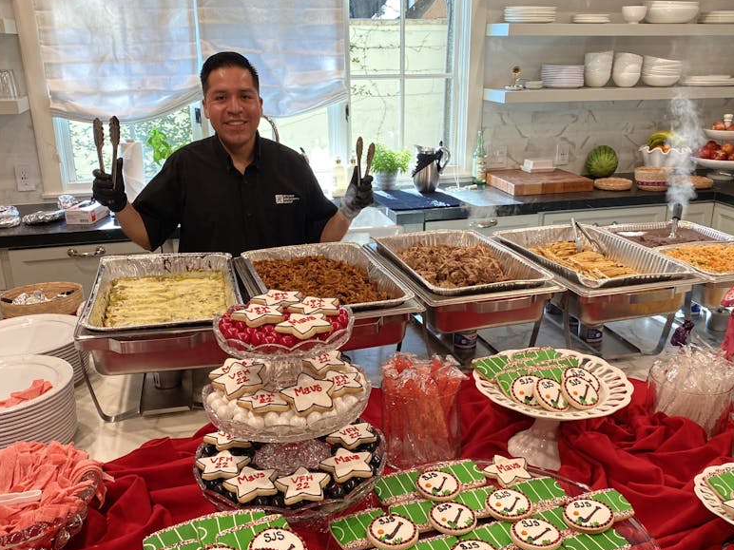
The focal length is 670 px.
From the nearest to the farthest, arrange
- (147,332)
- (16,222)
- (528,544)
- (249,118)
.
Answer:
(528,544), (147,332), (249,118), (16,222)

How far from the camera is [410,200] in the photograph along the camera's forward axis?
12.8 ft

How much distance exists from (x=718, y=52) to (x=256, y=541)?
16.3 ft

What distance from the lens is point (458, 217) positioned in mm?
3740

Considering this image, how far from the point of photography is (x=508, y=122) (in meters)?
4.56

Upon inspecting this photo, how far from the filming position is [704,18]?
4.46 meters

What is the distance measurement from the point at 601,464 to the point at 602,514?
0.81ft

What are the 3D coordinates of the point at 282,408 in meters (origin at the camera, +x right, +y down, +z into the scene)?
(-0.15, 0.23, 1.16)

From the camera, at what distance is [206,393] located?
1.31m

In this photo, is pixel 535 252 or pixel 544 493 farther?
pixel 535 252

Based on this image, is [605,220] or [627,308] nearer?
[627,308]

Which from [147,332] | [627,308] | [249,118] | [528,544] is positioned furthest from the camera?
[249,118]

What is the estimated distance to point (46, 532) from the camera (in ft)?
3.77

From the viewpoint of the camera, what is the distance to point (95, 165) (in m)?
4.22

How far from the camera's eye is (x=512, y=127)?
15.0 ft

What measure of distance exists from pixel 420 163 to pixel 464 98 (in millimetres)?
745

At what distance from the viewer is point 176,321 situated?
5.43 feet

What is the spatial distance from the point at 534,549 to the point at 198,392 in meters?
1.00

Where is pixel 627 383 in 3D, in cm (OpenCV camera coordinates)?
(61, 26, 155)

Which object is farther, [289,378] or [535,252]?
[535,252]

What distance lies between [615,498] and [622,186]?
3.29 meters

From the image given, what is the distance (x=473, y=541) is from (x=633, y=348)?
1223 mm

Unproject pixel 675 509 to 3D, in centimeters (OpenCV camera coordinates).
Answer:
(61, 47, 130)
